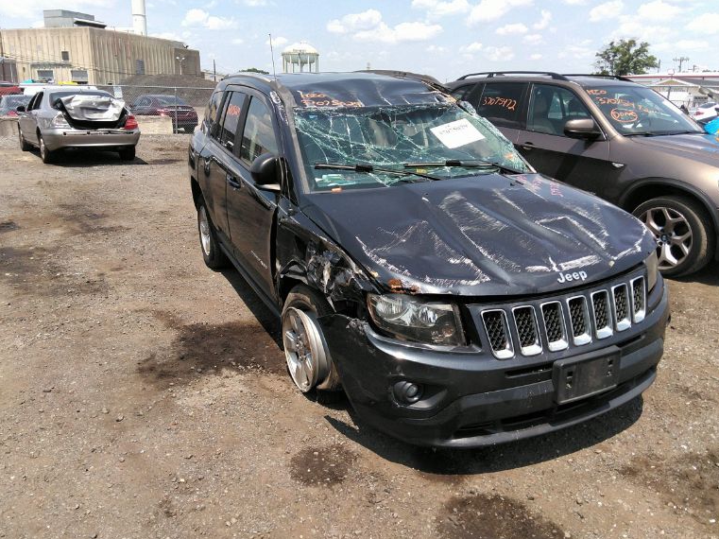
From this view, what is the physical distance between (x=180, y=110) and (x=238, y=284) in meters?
17.4

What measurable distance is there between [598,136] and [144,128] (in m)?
17.1

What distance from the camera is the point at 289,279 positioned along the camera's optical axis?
10.9ft

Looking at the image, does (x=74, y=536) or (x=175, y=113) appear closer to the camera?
(x=74, y=536)

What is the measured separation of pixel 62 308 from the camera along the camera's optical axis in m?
4.87

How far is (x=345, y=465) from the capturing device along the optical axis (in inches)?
114

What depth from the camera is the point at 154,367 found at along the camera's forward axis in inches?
153

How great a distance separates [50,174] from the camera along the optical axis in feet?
36.7

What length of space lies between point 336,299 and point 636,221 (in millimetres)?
1840

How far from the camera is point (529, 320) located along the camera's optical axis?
8.28 feet

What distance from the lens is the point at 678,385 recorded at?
3.71 m

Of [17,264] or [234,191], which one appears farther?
[17,264]

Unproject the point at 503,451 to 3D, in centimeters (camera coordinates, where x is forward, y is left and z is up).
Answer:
(302, -76, -96)

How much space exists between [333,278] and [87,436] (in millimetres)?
1668

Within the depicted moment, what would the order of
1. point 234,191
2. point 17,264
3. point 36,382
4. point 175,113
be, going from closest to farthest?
point 36,382
point 234,191
point 17,264
point 175,113

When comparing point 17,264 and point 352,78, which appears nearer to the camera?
point 352,78

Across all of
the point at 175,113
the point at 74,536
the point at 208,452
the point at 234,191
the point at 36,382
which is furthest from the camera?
the point at 175,113

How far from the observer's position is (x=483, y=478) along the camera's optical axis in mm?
2824

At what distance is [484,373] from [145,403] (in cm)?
212

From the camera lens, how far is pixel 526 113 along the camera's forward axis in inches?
262

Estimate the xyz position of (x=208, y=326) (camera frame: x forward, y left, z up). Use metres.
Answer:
(4.56, 1.22, -0.46)

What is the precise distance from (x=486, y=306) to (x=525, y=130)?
472 centimetres

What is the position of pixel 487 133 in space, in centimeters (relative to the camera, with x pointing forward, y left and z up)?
(423, -95, 101)
